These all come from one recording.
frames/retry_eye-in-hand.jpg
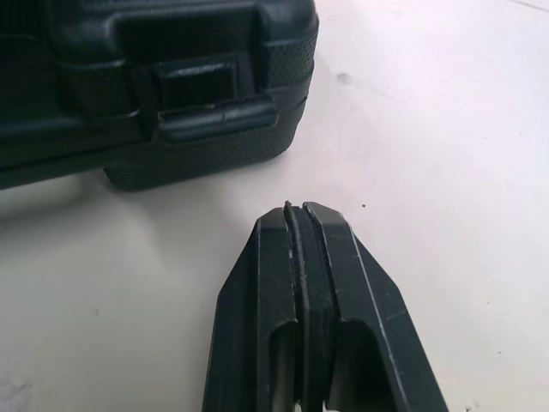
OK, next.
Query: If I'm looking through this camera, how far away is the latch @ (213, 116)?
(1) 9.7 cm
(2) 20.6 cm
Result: 1
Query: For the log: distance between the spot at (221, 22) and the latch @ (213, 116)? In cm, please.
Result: 2.5 cm
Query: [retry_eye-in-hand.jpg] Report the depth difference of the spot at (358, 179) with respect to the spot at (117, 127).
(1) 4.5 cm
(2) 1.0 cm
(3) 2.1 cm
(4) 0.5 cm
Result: 1
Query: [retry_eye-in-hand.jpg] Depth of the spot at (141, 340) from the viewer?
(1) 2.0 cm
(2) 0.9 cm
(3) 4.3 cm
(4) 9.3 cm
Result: 4
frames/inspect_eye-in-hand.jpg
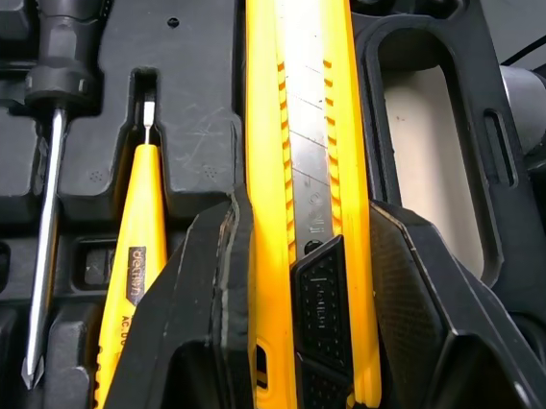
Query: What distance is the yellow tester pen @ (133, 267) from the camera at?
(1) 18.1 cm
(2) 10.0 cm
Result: 2
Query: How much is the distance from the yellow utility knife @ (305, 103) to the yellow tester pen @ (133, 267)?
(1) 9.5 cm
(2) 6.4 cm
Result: 2
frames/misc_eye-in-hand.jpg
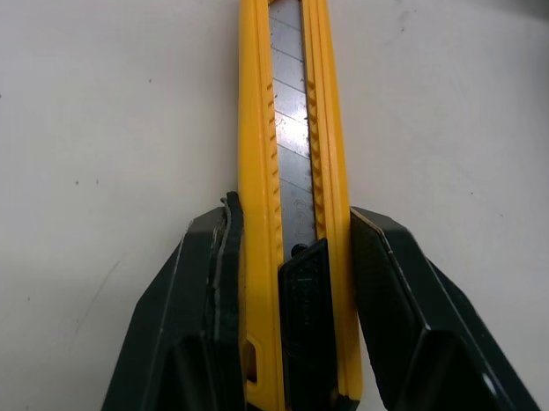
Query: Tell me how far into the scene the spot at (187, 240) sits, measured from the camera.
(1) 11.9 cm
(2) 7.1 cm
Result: 2
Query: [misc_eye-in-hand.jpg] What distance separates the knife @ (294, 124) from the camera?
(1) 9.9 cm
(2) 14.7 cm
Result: 1
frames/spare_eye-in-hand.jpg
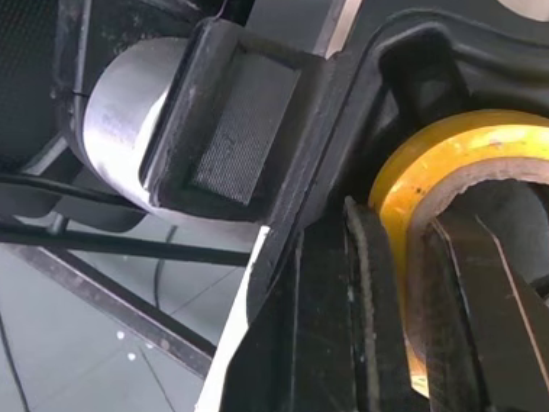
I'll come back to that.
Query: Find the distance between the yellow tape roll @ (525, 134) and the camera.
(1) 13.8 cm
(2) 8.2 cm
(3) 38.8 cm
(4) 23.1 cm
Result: 2
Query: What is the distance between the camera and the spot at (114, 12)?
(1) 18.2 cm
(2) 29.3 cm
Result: 2
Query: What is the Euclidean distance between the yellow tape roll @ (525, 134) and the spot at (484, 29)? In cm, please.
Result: 2.3 cm
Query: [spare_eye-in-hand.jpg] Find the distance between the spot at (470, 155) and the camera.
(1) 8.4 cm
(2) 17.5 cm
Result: 1
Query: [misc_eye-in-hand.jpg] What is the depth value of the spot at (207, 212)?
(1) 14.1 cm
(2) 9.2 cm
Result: 2
